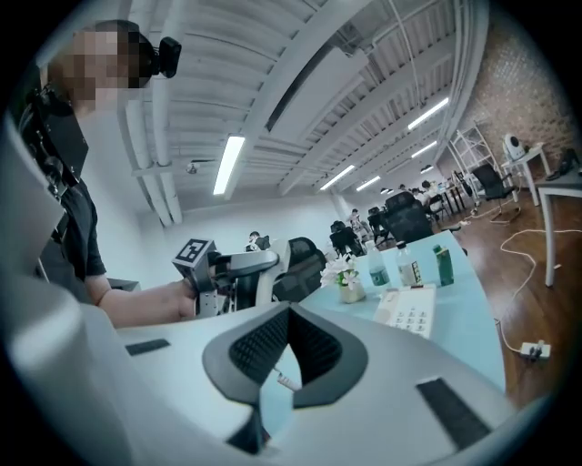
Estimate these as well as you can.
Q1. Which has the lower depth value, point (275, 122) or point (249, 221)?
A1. point (275, 122)

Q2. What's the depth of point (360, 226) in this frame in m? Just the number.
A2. 3.75

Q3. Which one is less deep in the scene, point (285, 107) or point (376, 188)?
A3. point (285, 107)

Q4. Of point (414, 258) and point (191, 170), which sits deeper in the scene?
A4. point (191, 170)

